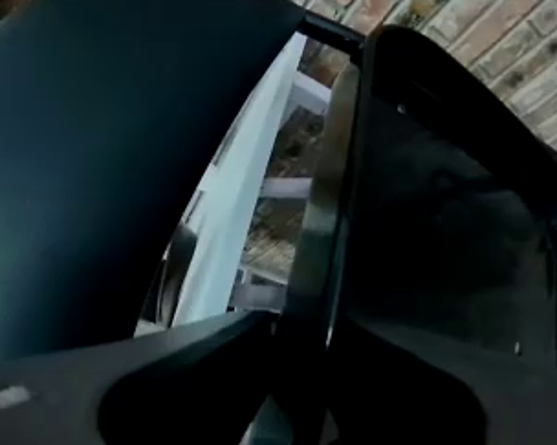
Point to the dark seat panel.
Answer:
(460, 220)

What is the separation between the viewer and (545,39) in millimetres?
283

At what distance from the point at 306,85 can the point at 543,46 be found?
0.428 m

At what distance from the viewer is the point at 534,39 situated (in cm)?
29.1

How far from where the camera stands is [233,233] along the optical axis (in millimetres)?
196

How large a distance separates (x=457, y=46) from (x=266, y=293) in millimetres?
491

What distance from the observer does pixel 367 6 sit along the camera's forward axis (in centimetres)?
33.5

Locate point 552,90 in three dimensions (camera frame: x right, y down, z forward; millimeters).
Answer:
(525, -233, 353)

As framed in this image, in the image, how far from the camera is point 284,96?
281mm

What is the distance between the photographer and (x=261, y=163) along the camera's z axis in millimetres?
230

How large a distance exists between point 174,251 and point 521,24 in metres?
0.629

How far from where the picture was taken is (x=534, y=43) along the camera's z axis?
0.296m

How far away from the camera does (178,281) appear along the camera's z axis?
0.325 m

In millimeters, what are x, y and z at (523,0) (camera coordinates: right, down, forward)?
(374, -325, 250)
